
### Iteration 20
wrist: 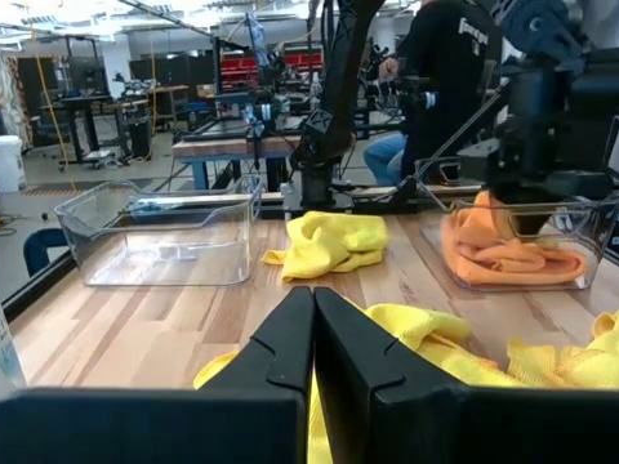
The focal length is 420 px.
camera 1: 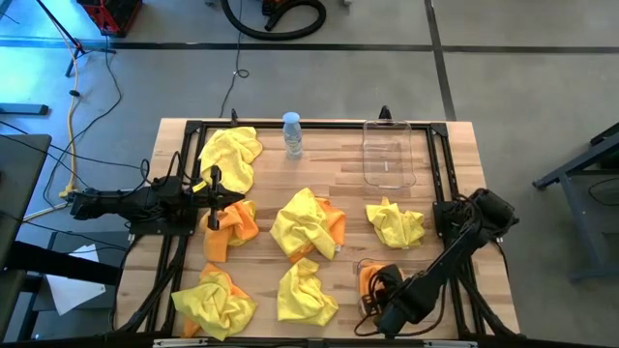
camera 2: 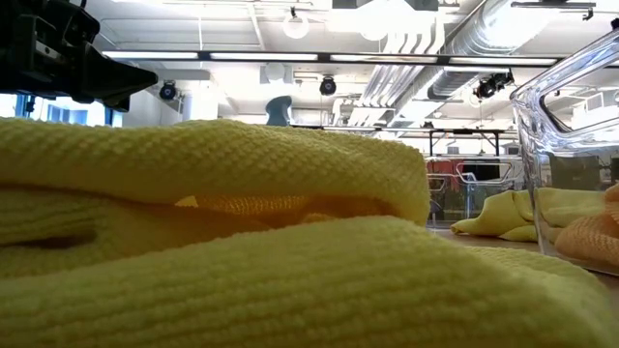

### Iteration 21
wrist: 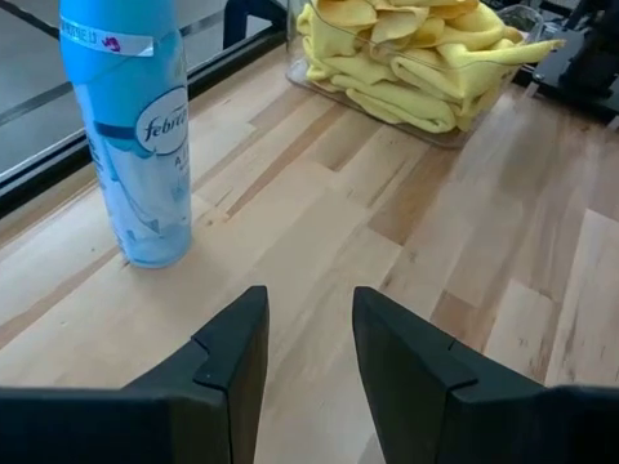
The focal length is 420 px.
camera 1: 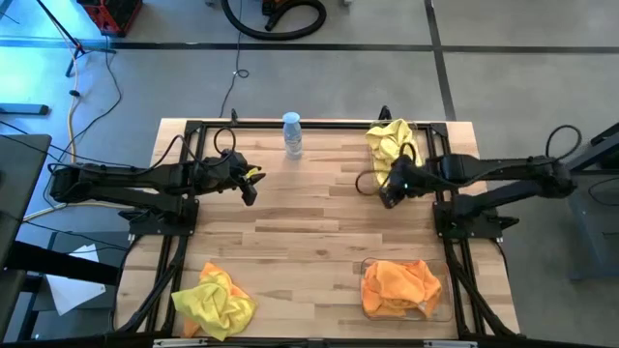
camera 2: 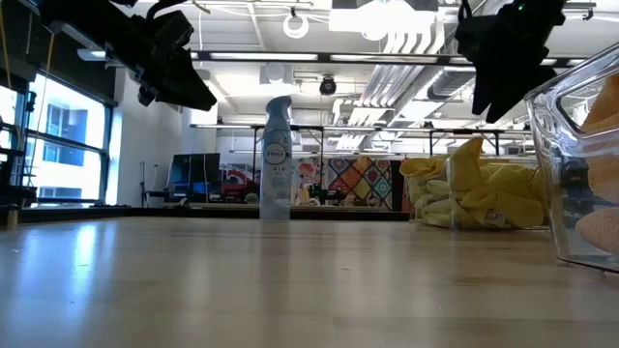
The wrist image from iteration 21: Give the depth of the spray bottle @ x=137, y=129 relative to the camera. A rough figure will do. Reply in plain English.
Around 0.21 m.
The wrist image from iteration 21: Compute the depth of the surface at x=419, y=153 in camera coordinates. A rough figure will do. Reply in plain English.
About 0.46 m.
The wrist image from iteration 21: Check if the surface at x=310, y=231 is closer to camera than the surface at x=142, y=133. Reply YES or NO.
NO.
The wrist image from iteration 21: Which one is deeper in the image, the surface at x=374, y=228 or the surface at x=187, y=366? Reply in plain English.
The surface at x=374, y=228 is farther.
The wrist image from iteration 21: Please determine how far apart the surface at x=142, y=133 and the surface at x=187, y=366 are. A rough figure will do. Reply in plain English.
They're about 0.18 m apart.
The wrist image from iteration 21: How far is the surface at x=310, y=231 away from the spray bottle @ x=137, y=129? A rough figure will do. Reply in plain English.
approx 0.18 m
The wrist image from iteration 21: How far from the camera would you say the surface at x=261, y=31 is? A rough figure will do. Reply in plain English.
Estimated at 0.54 m.
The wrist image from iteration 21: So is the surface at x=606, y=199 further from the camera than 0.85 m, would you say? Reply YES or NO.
NO.
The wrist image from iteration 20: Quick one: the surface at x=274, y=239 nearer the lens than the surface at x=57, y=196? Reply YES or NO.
YES.
